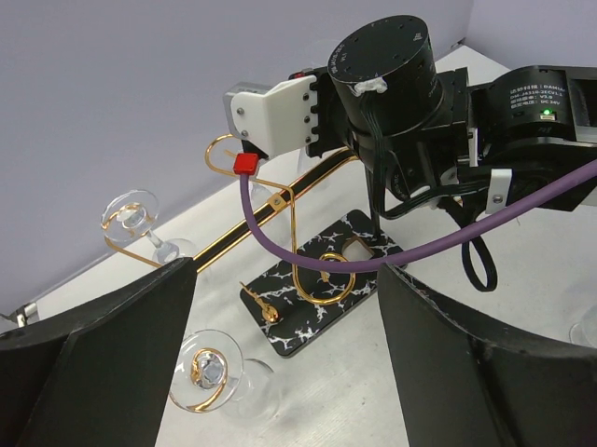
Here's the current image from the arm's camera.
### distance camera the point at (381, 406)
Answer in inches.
roughly 20.0 inches

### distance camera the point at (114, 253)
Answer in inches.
roughly 28.5 inches

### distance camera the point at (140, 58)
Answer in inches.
roughly 20.1 inches

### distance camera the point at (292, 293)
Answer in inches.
roughly 23.5 inches

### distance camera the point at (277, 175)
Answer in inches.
roughly 29.7 inches

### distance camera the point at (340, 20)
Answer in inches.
roughly 26.0 inches

